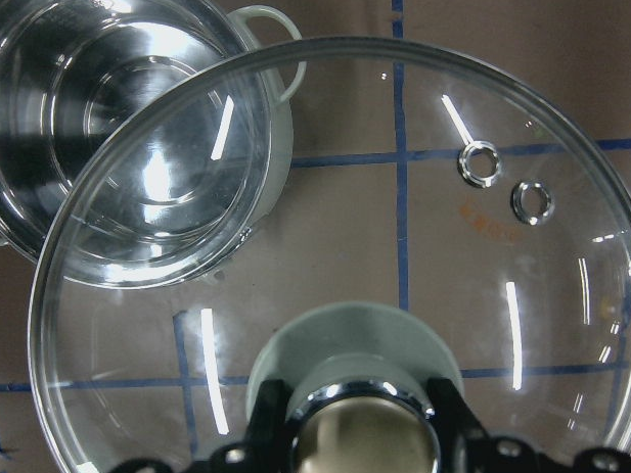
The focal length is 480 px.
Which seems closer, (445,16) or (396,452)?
(396,452)

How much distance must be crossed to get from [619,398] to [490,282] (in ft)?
0.965

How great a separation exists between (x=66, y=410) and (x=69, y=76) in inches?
12.41

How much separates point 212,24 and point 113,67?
0.447 ft

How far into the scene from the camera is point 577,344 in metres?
0.442

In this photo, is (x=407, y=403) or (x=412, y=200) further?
(x=412, y=200)

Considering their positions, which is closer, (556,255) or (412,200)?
(556,255)

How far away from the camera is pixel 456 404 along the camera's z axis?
5.33 inches

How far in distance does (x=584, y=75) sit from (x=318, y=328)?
423 millimetres

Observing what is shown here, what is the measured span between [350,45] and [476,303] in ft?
1.250

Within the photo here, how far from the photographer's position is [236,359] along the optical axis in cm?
46.6

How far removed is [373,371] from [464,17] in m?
0.403

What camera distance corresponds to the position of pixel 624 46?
17.12 inches

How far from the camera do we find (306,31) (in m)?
0.447

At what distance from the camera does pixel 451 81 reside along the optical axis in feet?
0.591

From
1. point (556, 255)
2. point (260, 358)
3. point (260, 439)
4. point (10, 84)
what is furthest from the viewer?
point (556, 255)

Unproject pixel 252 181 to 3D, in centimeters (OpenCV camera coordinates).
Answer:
(-4.8, -4.2, 35.8)

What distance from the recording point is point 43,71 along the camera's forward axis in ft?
1.269

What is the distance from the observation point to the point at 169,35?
14.95 inches

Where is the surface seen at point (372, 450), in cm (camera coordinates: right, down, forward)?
(1.6, 5.8, 12.9)

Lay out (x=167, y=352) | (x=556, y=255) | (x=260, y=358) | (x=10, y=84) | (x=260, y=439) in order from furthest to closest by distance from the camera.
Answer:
(x=167, y=352), (x=556, y=255), (x=10, y=84), (x=260, y=358), (x=260, y=439)

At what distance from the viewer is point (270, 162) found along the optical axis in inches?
13.87

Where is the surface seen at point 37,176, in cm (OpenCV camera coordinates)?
(-23.1, -5.0, 39.6)
